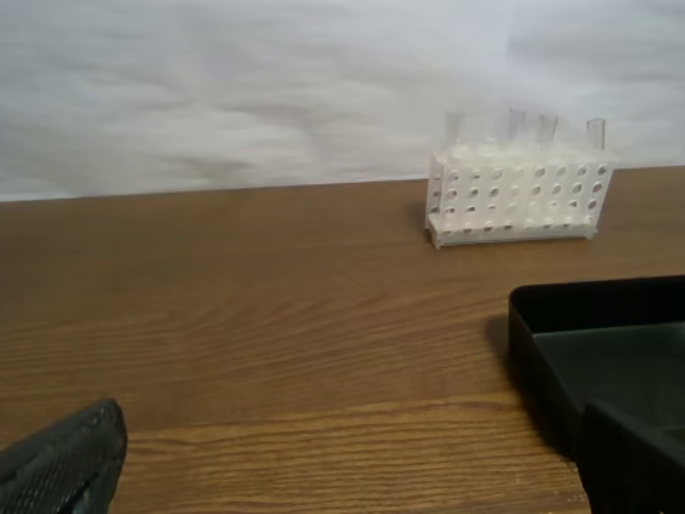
The surface at (602, 396) further away than the rack at (518, 200)? (Y/N) N.
The white wall at (186, 86) further away than the tray at (655, 363)? (Y/N) Y.
The surface at (571, 57) further away than the surface at (337, 266)? (Y/N) Y.
The surface at (298, 486) further away than the surface at (273, 264)? (Y/N) N.
Under 100 centimeters from the camera, the surface at (227, 49)? (Y/N) Y.
